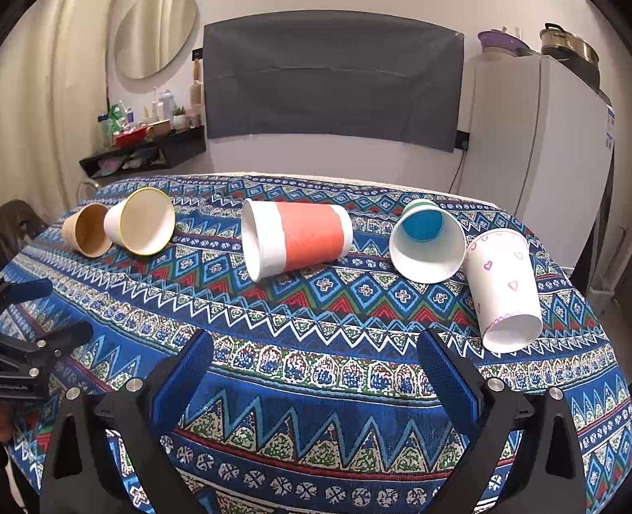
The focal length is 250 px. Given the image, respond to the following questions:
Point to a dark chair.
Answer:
(8, 229)

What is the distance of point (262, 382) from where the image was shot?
0.483 ft

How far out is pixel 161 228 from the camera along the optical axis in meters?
0.259

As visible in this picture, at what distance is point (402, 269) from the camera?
9.49 inches

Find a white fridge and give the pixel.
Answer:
[538, 143]

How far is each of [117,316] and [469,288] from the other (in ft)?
1.136

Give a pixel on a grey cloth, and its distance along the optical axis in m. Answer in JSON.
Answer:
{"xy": [333, 77], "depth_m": 0.872}

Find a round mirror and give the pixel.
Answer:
(156, 31)

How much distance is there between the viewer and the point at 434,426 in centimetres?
12.0

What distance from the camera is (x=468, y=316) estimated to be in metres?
0.198

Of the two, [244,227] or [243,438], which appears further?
[244,227]

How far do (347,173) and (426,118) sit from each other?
45.3 centimetres

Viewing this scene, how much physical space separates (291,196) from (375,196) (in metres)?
0.141

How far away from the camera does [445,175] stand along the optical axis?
105.1 cm

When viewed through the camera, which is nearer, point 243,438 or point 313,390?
point 243,438

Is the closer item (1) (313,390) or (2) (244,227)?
(1) (313,390)

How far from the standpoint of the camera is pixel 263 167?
1.142m

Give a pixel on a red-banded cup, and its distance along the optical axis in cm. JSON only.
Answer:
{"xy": [295, 240], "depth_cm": 20.4}

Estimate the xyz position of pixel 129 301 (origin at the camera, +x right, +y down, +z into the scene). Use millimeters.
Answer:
(-178, 42, 192)

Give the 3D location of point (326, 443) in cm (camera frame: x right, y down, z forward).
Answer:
(0.6, 10.5, 11.5)

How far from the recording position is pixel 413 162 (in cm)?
104.3

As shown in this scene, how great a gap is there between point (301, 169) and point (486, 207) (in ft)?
2.937
